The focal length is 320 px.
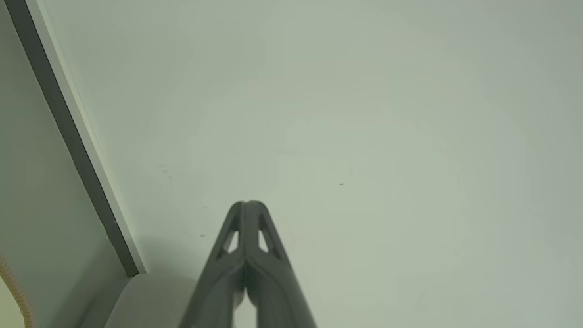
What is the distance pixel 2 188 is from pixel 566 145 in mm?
1038

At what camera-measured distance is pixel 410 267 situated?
81.1 centimetres

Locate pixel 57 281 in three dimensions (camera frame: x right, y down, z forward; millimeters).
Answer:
(-505, 253, 600)

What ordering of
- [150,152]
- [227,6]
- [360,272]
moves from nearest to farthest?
[227,6]
[150,152]
[360,272]

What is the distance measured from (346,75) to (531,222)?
1.673ft

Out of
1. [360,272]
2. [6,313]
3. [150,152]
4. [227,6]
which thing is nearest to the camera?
[6,313]

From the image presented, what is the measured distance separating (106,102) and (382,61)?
0.531 meters

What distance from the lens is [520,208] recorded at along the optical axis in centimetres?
71.4

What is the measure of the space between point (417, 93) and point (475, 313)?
63.9 centimetres

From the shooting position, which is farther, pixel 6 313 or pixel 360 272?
pixel 360 272

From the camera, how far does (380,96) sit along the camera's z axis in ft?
2.115

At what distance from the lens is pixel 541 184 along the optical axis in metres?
0.687

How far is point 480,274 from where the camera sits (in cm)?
80.1

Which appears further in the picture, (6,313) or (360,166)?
(360,166)

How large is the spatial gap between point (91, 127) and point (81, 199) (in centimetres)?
19.9

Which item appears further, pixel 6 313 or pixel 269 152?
pixel 269 152

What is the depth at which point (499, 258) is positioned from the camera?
2.573ft

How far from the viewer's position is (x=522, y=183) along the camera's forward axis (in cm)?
70.4

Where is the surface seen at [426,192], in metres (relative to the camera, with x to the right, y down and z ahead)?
(0.292, 0.064, 0.739)

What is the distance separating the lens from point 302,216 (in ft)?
2.485

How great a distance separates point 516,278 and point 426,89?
552 mm

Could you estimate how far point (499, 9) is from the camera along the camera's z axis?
588 millimetres

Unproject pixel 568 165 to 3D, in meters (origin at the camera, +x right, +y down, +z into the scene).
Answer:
(0.517, 0.006, 0.659)
